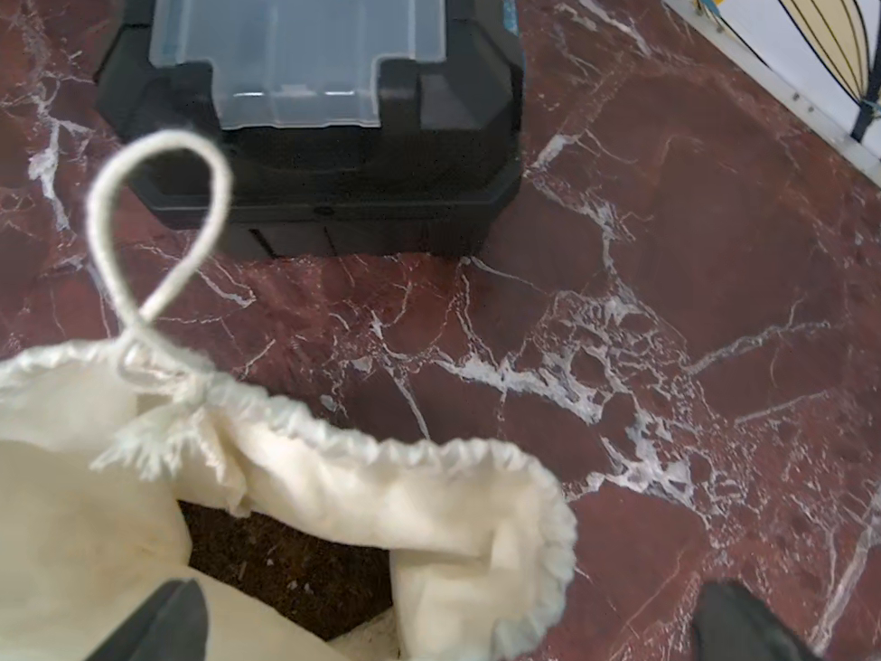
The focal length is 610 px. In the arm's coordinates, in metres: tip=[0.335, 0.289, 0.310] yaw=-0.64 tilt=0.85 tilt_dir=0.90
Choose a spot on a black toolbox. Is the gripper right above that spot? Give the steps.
Black toolbox: at (317, 14)
Spot straight below the gripper: (428, 550)
Error right in the picture ≈ -0.055 m
Error up in the picture ≈ 0.208 m
Picture right, in the arm's axes = (cos(yaw), sin(yaw)) = (cos(-0.64), sin(-0.64)) = (0.802, -0.597)
Picture up, in the arm's axes = (-sin(yaw), cos(yaw)) = (0.597, 0.802)
Move = error right × picture right + error up × picture up = -0.055 × (0.802, -0.597) + 0.208 × (0.597, 0.802) = (0.080, 0.200) m
Goal = tip + move = (0.335, 0.289) + (0.080, 0.200) = (0.415, 0.489) m
Distance to move = √(0.080² + 0.200²) = 0.215 m
Lined up (within 0.02 m)? 0.215 ≥ 0.02, so no
